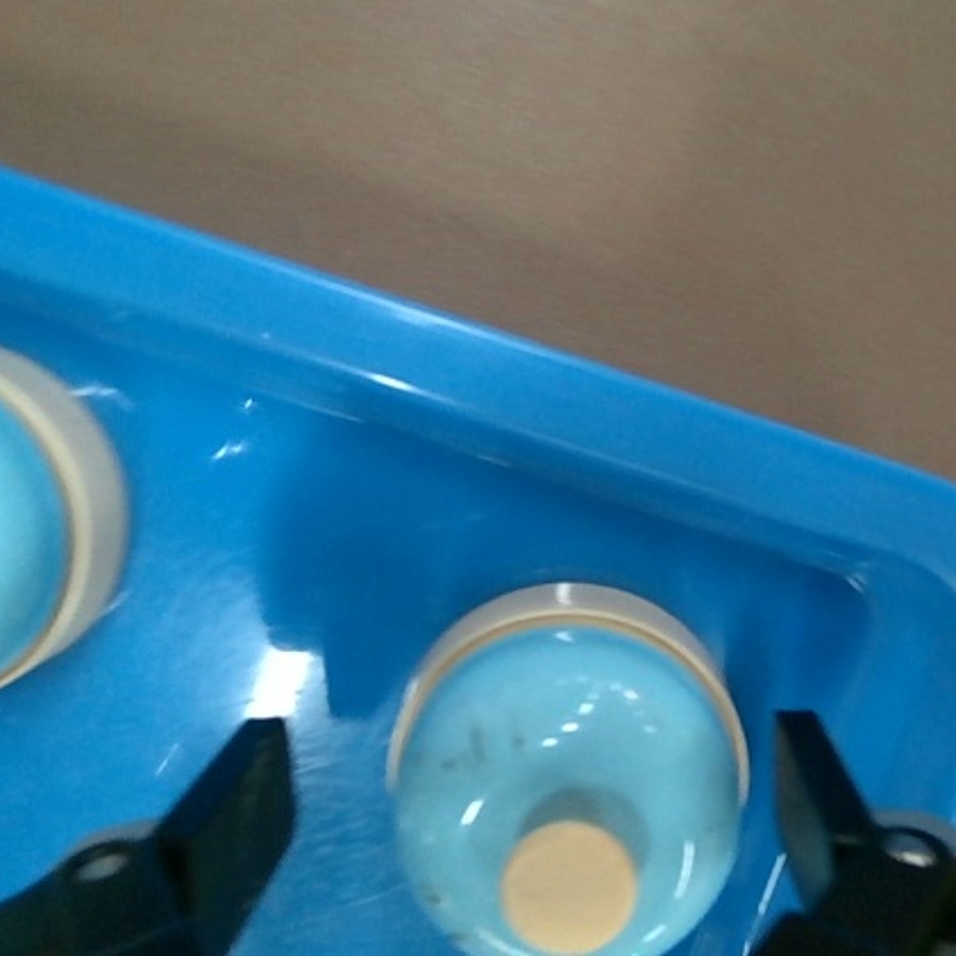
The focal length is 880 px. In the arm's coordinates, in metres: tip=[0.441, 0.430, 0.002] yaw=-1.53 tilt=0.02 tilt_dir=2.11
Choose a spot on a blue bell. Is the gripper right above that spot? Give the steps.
Blue bell: at (566, 764)
Going straight down, the gripper lands at: (533, 734)
Gap right in the image ≈ 0.009 m
Gap up in the image ≈ 0.013 m (as if seen from straight overhead; perspective puts the point's pixel below the landing spot)
Image right, in the arm's axes = (cos(yaw), sin(yaw)) = (cos(-1.53), sin(-1.53)) = (0.041, -0.999)
Image up, in the arm's axes = (-sin(yaw), cos(yaw)) = (0.999, 0.041)
Move = gap right × image right + gap up × image up = 0.009 × (0.041, -0.999) + 0.013 × (0.999, 0.041) = (0.013, -0.008) m
Target = tip + move = (0.441, 0.430) + (0.013, -0.008) = (0.454, 0.422) m
Length of the move = √(0.013² + (-0.008)²) = 0.015 m
Lined up (within 0.02 m)? 0.015 < 0.02, so yes
